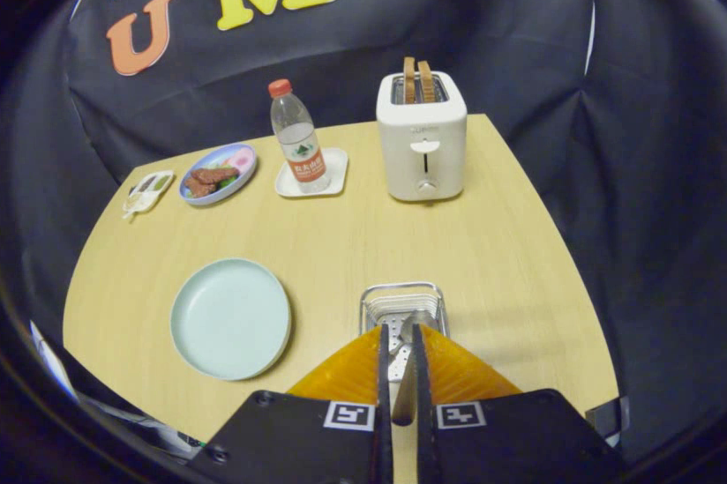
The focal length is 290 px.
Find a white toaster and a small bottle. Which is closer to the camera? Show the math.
White toaster: pixel (421, 126), depth ≈ 34.8 cm
Small bottle: pixel (292, 122), depth ≈ 38.7 cm
Comparison: 34.8 < 38.7
Answer: white toaster
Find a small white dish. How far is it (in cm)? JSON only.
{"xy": [335, 154], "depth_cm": 57.6}
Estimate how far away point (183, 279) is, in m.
0.357
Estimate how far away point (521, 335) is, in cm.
28.4
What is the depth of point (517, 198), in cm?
45.6
